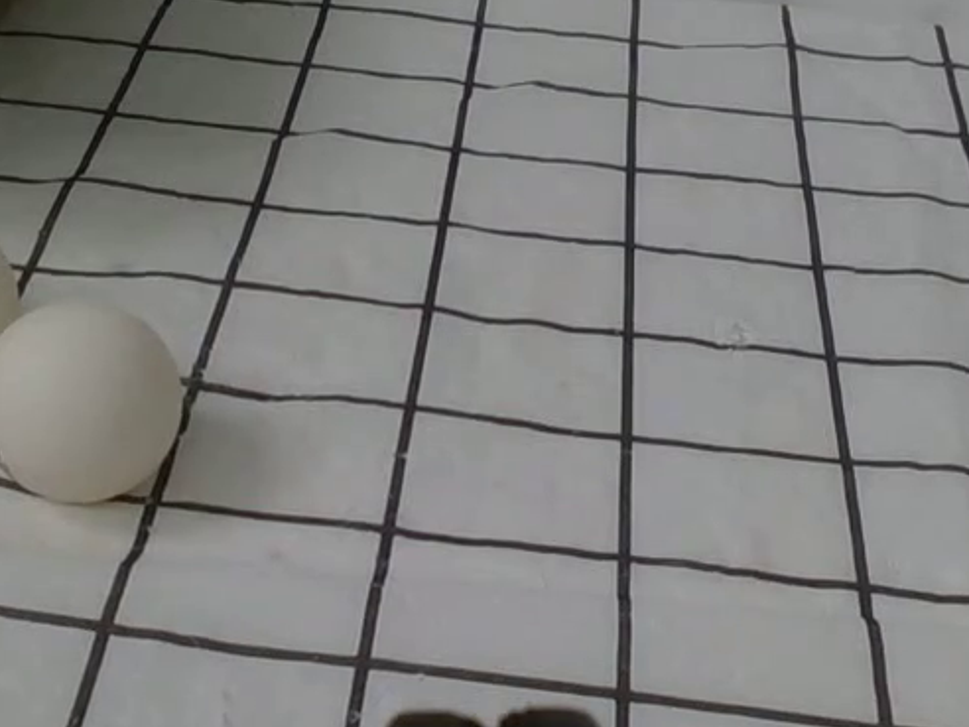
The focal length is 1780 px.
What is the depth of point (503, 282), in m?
0.435
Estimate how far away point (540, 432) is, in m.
0.388
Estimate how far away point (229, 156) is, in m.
0.477
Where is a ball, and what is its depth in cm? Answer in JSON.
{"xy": [77, 396], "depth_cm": 34.2}
